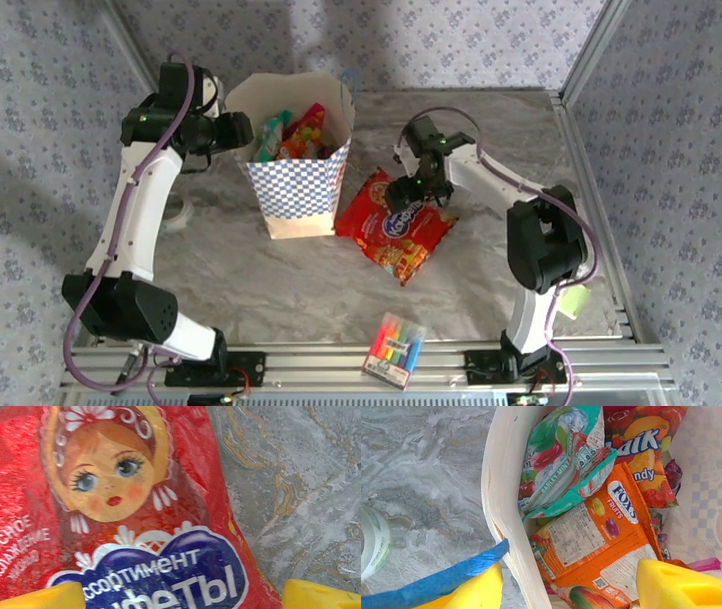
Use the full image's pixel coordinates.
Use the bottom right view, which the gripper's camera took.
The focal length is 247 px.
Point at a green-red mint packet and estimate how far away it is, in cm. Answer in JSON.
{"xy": [561, 449], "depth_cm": 23.5}
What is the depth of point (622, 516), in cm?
22.5
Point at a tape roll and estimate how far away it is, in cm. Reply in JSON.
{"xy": [370, 543], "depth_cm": 27.0}
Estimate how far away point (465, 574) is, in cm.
7.5
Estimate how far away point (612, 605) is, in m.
0.26
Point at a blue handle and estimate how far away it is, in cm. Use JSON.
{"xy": [436, 581], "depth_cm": 7.3}
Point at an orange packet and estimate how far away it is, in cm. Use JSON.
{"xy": [605, 543], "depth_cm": 23.2}
